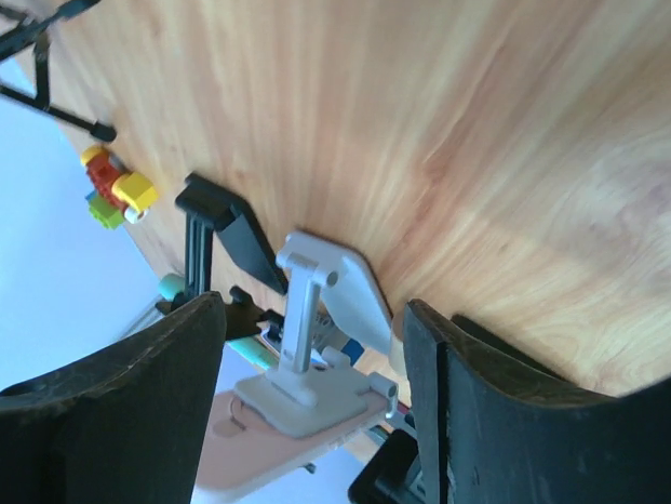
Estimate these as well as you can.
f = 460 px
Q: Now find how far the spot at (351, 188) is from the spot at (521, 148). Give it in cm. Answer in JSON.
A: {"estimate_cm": 9.4}
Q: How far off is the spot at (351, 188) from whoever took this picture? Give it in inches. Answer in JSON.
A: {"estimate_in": 8.6}
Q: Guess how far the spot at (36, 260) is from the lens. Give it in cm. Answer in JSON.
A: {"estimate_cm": 69.4}
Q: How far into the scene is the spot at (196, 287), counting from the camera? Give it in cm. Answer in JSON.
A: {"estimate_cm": 35.3}
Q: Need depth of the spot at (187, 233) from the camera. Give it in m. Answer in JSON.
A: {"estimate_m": 0.341}
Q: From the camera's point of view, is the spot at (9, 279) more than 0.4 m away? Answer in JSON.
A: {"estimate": true}
